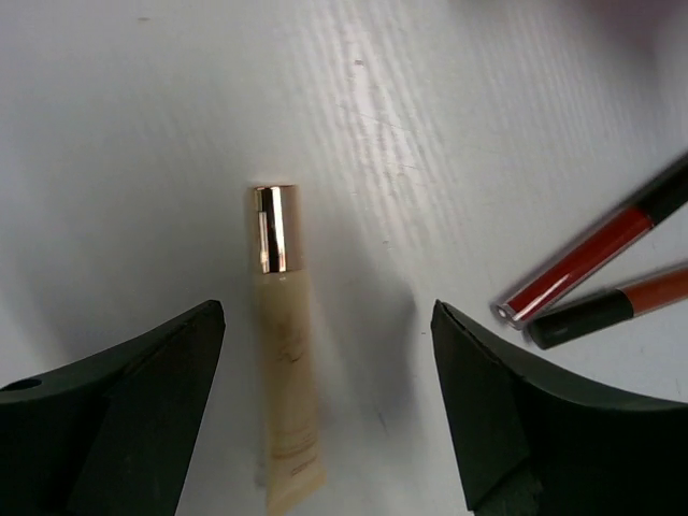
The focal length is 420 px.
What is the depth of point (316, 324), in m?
0.163
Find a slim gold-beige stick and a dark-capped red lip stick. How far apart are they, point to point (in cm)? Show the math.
Slim gold-beige stick: pixel (295, 464), depth ≈ 16.6 cm
Dark-capped red lip stick: pixel (664, 194), depth ≈ 16.2 cm
Gap across the image ≈ 18.0 cm
Depth gap = 16.6 - 16.2 = 0.4 cm
Total distance = √(gap across the image² + depth gap²) = √(18.0² + 0.4²) = 18.0 cm
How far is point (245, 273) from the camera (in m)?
0.156
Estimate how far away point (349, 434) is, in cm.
17.5
